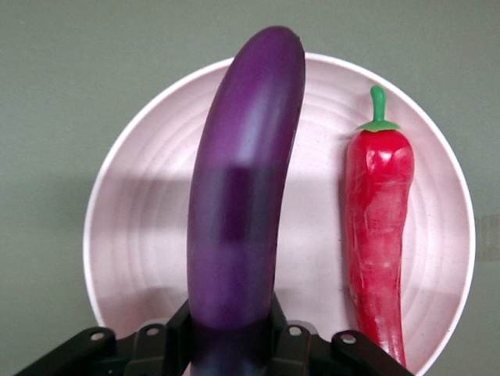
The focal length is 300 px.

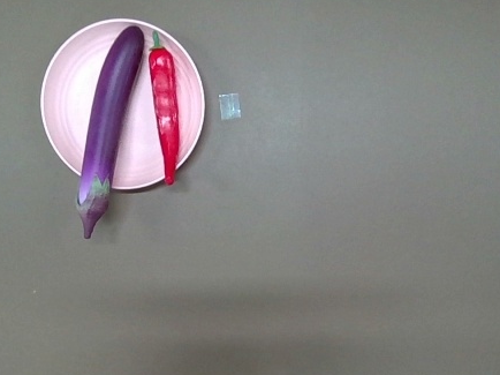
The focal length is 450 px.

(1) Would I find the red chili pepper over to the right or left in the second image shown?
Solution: left
